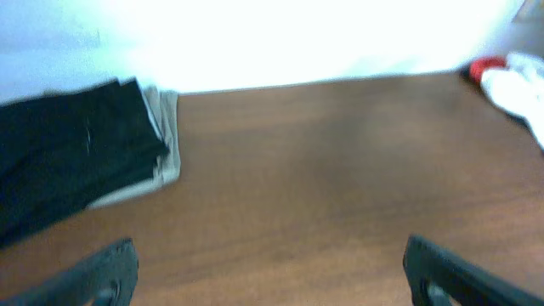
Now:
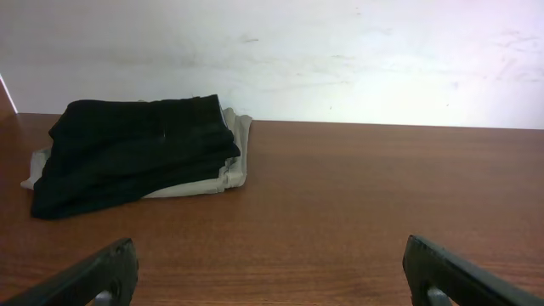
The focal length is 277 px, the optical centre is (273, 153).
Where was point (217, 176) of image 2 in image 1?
[151, 175]
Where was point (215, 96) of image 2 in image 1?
[133, 79]
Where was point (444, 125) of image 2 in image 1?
[359, 76]
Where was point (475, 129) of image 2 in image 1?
[384, 77]
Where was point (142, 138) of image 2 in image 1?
[65, 146]
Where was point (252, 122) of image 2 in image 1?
[178, 99]
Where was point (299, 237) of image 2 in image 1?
[232, 220]
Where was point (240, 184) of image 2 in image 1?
[176, 178]
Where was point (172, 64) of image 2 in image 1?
[74, 45]
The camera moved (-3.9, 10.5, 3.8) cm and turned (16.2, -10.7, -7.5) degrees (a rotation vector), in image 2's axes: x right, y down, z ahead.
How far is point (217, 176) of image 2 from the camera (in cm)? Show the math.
Match in image 1: (151, 175)
Lens distortion: small
Without the rotation = (151, 175) rotated by (-16.2, 10.7, 7.5) degrees = (197, 241)
Parallax in y = 241 - 176 = 65 px
Pixels from centre = 241 - 153 = 88 px
Depth = (focal length * move down - pixels from centre * move ahead) / parallax = (277 * 10.5 - 88 * 3.8) / 65 = (2908.5 - 334.4) / 65 = 2574.1 / 65 = 39.6 cm
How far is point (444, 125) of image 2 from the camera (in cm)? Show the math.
Match in image 1: (359, 76)
Lens distortion: small
Without the rotation = (359, 76) rotated by (-16.2, 10.7, 7.5) degrees = (421, 169)
Parallax in y = 169 - 125 = 44 px
Pixels from centre = 169 - 153 = 16 px
Depth = (focal length * move down - pixels from centre * move ahead) / parallax = (277 * 10.5 - 16 * 3.8) / 44 = (2908.5 - 60.8) / 44 = 2847.7 / 44 = 64.7 cm
